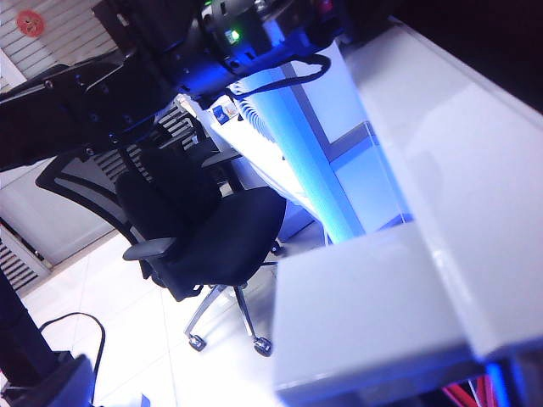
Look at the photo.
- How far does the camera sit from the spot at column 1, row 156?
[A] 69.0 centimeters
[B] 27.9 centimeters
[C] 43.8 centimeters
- B
